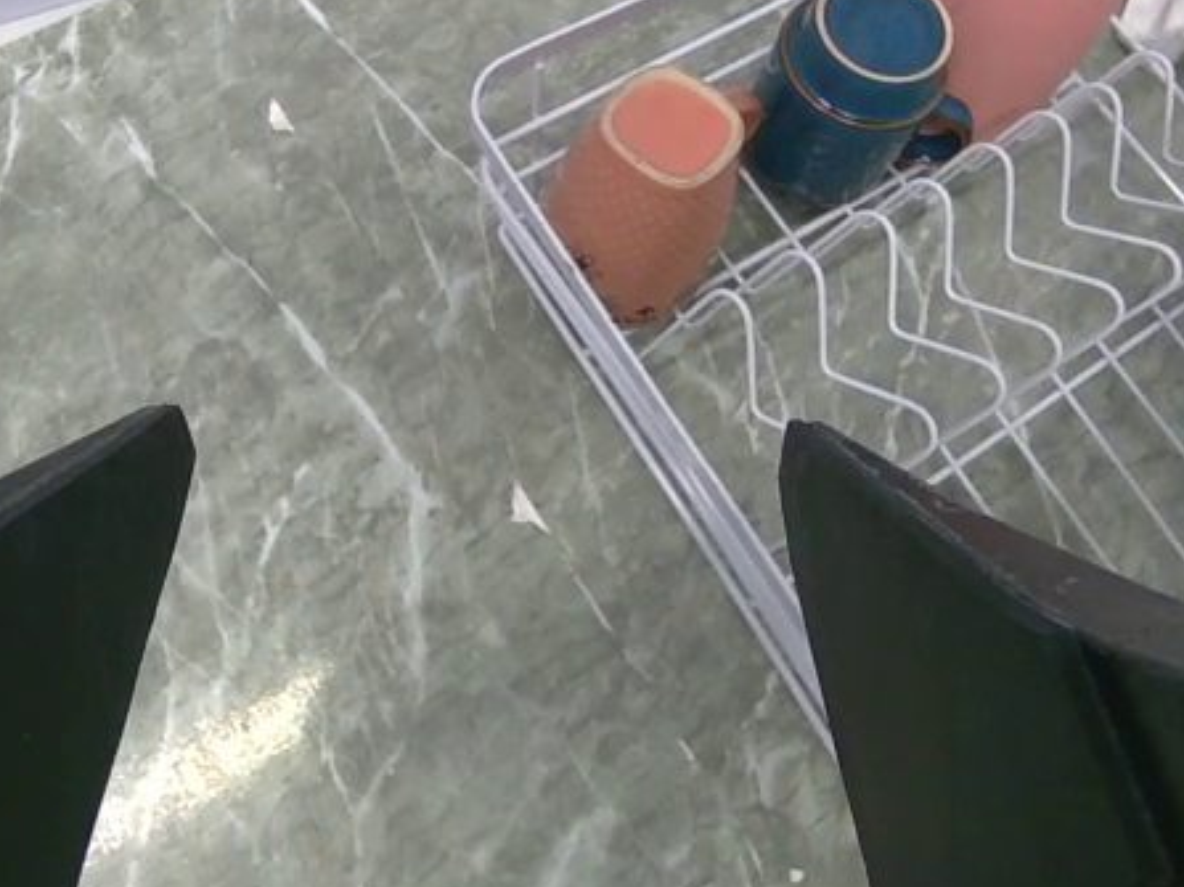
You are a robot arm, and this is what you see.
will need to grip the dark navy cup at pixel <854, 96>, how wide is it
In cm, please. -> 7.3 cm.
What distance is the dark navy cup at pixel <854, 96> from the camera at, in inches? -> 14.4 in.
